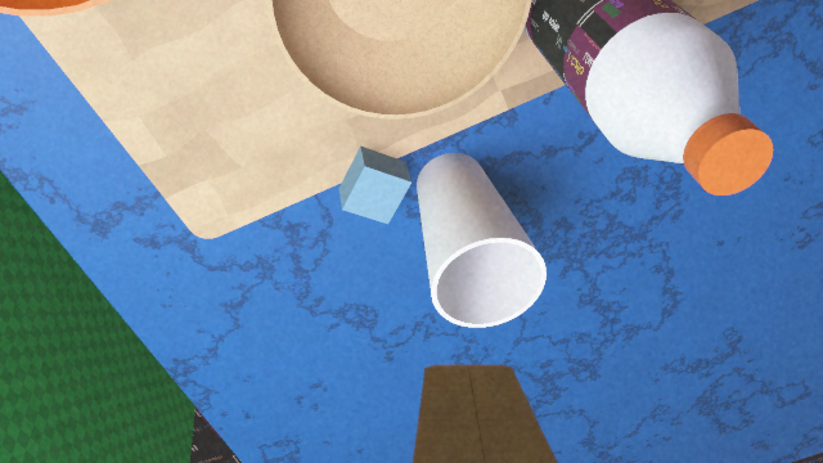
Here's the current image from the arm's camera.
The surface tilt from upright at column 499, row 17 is 33°.
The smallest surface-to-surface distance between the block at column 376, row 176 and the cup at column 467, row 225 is 1.2 centimeters.
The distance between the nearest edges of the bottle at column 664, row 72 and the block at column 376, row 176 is 11.3 centimeters.
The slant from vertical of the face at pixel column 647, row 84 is 27°.
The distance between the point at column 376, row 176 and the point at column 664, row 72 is 20.2 centimeters.
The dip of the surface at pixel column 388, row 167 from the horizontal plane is 89°.
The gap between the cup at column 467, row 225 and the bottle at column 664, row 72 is 7.7 centimeters.
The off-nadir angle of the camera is 38°.
